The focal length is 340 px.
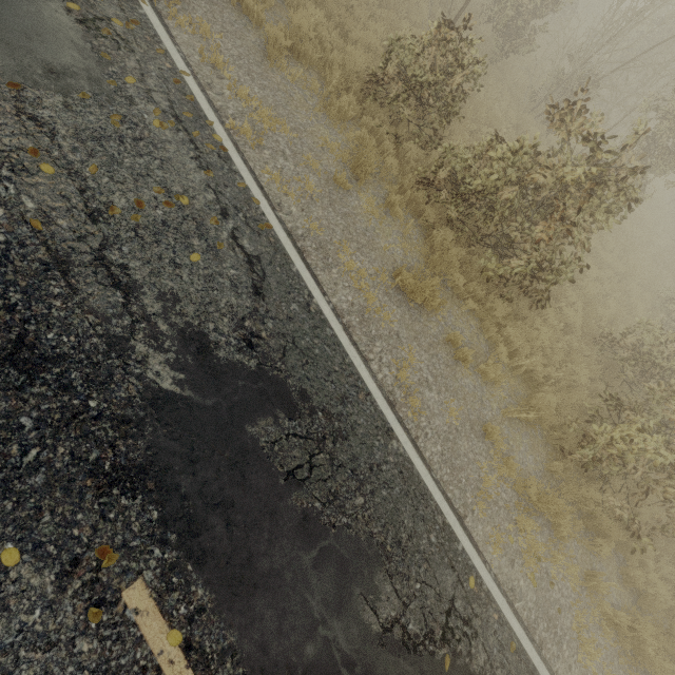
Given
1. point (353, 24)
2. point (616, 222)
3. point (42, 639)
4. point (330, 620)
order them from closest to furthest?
point (42, 639) < point (330, 620) < point (616, 222) < point (353, 24)

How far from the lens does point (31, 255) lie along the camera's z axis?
359 centimetres

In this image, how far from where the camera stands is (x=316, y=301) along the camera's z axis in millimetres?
5344

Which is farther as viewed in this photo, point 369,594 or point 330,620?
point 369,594

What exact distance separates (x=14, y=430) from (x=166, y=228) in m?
2.76

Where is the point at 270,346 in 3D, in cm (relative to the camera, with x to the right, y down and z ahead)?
(-92, 12, 464)

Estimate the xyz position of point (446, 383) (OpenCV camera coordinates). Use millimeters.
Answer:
(2063, 867, 6379)

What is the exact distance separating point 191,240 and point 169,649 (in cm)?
444

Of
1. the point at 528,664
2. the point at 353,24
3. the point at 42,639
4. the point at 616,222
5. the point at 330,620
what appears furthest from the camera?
the point at 353,24

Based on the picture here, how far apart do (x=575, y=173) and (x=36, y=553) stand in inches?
339

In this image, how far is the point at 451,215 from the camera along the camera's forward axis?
695 cm

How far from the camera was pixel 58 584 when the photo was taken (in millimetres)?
2900

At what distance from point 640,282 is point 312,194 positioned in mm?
14392

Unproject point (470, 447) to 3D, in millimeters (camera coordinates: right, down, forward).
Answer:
(2427, 2005, 6141)

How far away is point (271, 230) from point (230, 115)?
94.7 inches

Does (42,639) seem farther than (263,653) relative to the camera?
No

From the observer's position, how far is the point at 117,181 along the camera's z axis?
14.2 feet

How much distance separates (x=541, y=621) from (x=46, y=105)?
10419 mm

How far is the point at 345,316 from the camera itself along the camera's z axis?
5664mm

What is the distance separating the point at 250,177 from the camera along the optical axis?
18.1 feet

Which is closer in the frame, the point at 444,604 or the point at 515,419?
the point at 444,604

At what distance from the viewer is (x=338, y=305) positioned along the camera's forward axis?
5.67 meters

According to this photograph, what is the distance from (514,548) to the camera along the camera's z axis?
5.85 m
